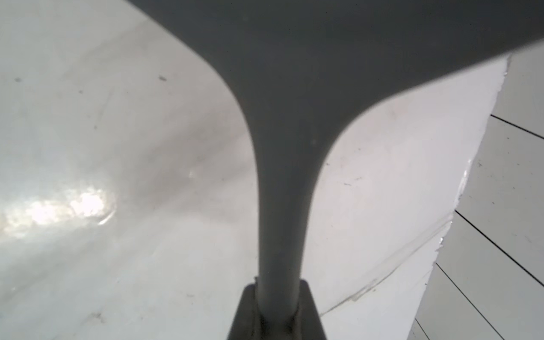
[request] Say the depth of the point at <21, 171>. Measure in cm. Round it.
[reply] 8 centimetres, roughly.
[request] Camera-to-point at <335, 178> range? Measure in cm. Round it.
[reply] Around 12 centimetres.
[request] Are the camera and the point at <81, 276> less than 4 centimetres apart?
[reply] No
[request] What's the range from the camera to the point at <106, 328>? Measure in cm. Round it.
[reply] I'd say 12 centimetres.
